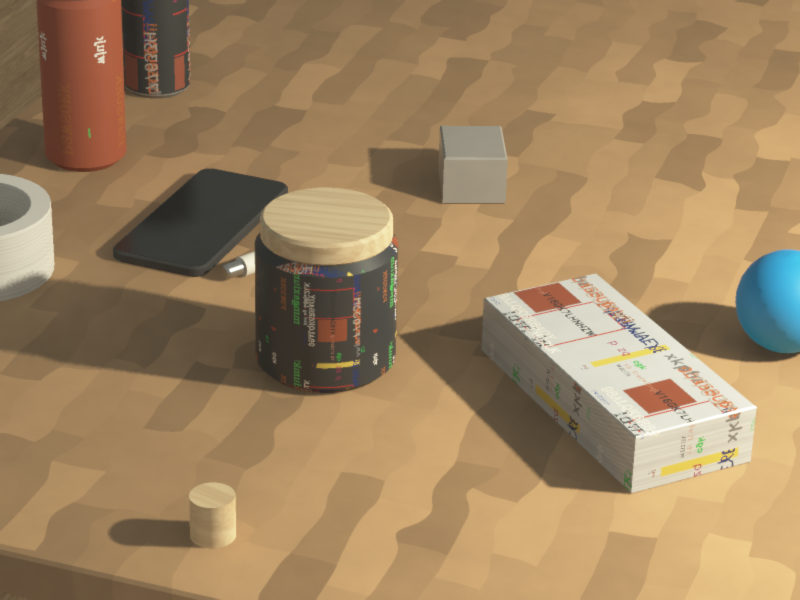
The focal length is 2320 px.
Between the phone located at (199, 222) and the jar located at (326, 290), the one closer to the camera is the jar.
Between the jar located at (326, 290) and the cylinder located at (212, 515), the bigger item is the jar.
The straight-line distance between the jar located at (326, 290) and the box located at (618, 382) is 18 centimetres.
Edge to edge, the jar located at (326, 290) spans 9 centimetres.
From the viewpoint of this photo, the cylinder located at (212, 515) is 128 centimetres away.
